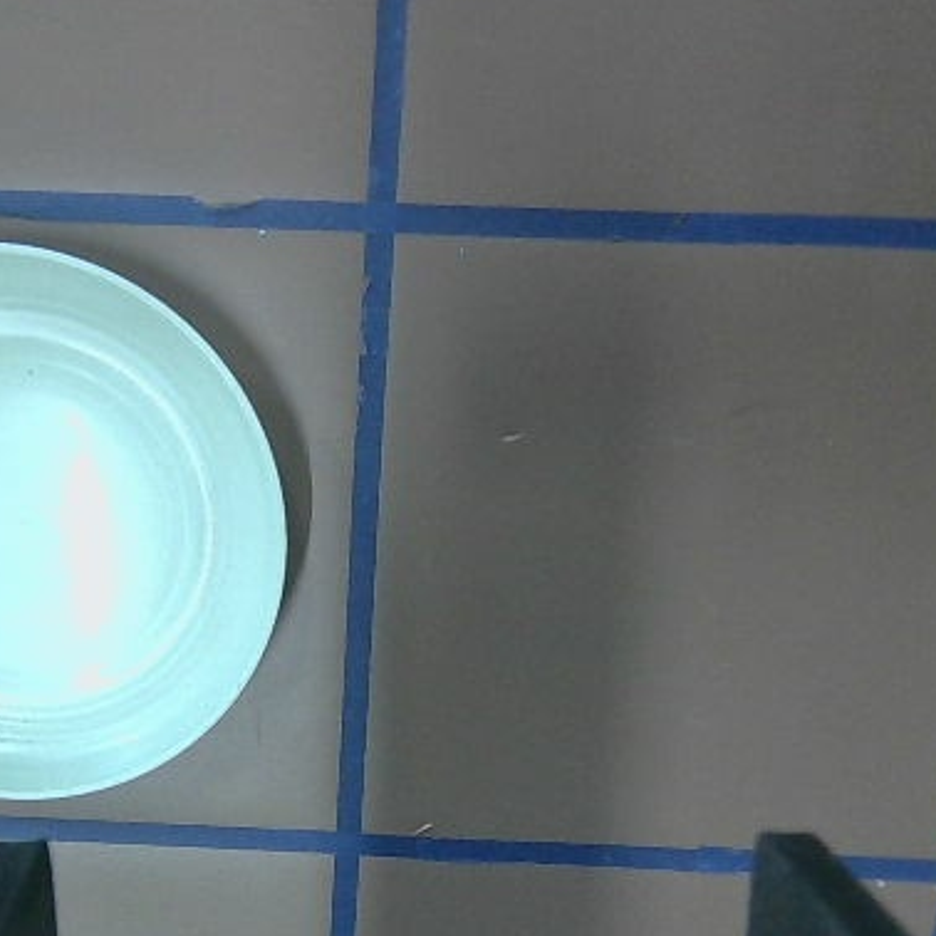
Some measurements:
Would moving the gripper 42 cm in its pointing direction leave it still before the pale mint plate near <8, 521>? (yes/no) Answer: No.
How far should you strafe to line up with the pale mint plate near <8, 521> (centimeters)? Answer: 13 cm left.
